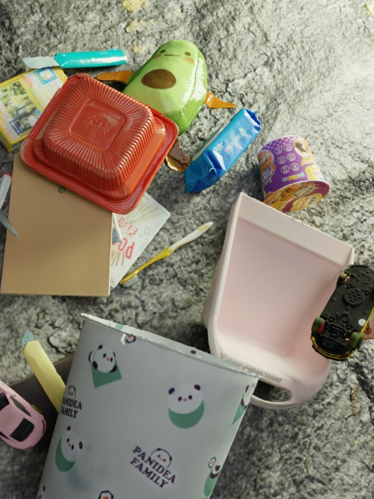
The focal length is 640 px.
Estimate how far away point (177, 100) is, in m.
0.94
